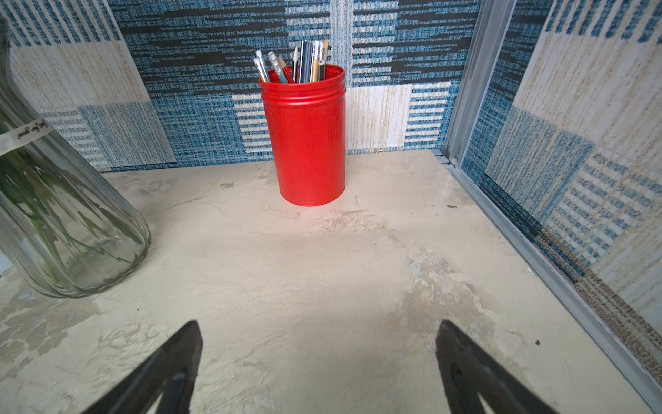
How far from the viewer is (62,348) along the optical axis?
8.06 inches

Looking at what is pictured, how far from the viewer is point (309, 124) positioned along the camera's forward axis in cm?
27.3

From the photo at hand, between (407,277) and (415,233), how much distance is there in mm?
66

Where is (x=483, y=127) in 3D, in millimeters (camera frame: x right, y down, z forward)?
(274, -126, 408)

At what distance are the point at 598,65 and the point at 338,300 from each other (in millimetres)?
334

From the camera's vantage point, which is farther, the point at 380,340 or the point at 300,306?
the point at 300,306

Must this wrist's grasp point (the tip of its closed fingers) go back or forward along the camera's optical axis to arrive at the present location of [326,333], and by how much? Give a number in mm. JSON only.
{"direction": "forward", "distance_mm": 113}

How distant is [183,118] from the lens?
16.88 inches

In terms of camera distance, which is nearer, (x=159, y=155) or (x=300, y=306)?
(x=300, y=306)

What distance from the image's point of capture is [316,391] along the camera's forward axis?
0.581 feet

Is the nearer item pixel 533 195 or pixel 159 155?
pixel 533 195

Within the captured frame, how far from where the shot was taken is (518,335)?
0.201 m

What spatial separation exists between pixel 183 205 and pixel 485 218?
0.433 meters

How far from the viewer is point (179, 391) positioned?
0.269ft

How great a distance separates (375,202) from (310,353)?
0.690ft

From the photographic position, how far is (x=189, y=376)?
0.087m

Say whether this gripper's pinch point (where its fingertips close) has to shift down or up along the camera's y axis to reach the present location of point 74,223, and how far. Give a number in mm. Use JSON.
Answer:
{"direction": "up", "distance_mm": 36}

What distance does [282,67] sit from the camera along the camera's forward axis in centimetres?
24.5

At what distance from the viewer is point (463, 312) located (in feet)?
0.716

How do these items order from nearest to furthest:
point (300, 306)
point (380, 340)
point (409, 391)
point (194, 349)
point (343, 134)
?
point (194, 349)
point (409, 391)
point (380, 340)
point (300, 306)
point (343, 134)

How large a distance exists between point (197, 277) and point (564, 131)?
441 millimetres

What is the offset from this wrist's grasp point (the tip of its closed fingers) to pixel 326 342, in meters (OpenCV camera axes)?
(-0.001, 0.061, 0.107)

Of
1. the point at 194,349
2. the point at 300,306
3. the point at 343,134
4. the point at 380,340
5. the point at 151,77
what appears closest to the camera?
the point at 194,349

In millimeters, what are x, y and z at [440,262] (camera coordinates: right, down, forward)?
(127, 60, 262)

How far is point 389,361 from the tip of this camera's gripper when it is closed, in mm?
127

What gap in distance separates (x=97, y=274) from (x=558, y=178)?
516mm

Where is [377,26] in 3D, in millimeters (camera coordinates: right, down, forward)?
(80, -266, 372)
